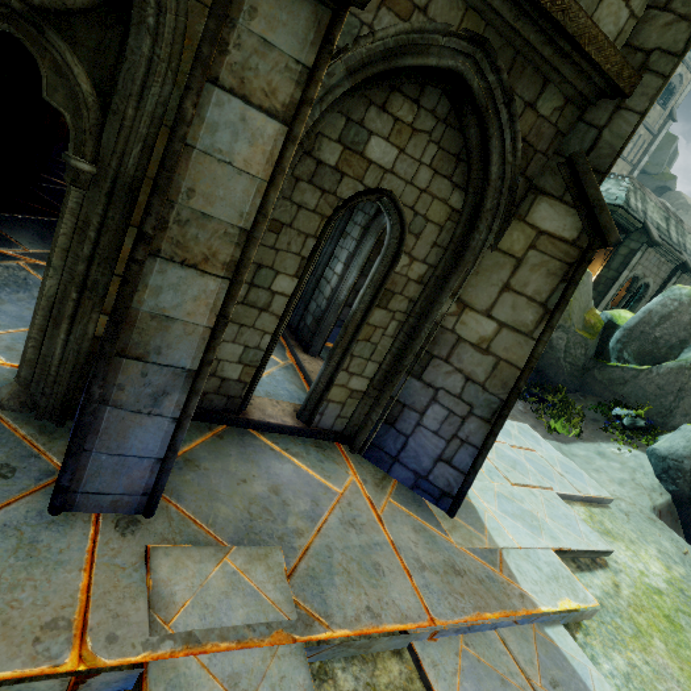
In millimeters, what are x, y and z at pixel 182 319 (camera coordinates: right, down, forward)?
(-1117, -183, 2803)

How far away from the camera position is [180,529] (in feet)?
11.0

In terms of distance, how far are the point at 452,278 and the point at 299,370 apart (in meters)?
3.16

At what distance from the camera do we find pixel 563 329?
12.9 m

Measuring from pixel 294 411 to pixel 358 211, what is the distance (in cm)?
356

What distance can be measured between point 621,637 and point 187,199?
662 centimetres

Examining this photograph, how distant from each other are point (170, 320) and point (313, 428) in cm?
290

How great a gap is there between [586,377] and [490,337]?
1010 cm

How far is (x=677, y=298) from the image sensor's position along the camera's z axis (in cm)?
1244

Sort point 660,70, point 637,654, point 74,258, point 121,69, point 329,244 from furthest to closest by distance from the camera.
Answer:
point 329,244 → point 637,654 → point 660,70 → point 74,258 → point 121,69

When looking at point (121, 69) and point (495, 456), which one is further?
point (495, 456)

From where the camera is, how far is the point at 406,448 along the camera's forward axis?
5365mm

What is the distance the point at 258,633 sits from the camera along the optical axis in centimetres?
297

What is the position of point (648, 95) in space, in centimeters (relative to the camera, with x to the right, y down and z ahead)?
(283, -235, 399)

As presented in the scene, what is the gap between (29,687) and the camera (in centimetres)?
220

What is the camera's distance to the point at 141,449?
3.06 meters

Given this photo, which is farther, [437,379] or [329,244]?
[329,244]

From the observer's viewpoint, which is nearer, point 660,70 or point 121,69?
point 121,69

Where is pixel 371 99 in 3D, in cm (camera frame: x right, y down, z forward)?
(22, -217, 362)

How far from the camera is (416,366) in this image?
5.13 metres

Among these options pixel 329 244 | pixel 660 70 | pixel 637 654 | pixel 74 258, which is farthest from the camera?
pixel 329 244

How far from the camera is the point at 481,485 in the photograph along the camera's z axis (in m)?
6.46

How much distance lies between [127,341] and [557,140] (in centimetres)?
436
